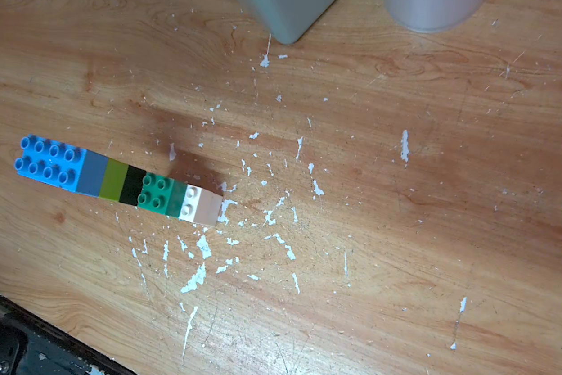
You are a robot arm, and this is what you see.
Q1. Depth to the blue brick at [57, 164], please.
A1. 9 in

